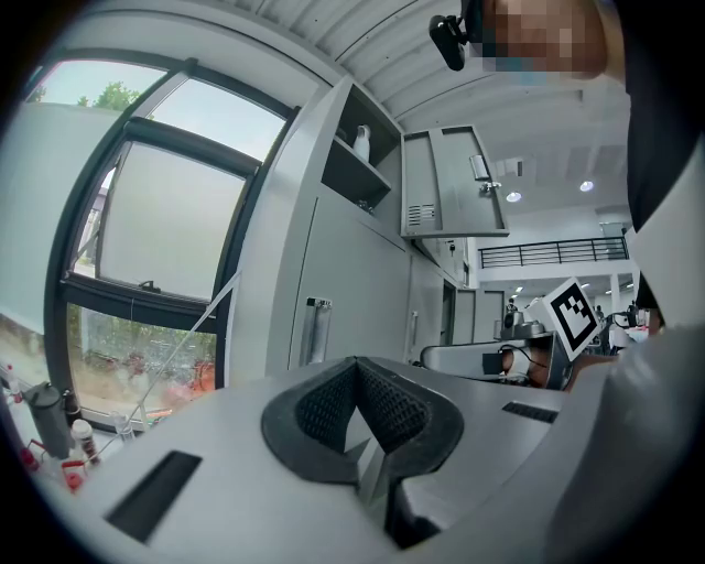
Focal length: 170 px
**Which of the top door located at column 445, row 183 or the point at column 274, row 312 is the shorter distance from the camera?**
The point at column 274, row 312 is closer to the camera.

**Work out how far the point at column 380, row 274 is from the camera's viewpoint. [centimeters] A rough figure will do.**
The camera is 33 cm from the point at column 380, row 274.

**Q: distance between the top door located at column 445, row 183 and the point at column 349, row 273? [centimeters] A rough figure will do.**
Around 38 cm.

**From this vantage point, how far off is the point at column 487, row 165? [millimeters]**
330 mm, roughly.

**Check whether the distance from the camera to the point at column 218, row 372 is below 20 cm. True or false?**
False

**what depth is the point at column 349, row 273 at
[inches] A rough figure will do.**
I'd estimate 11 in.

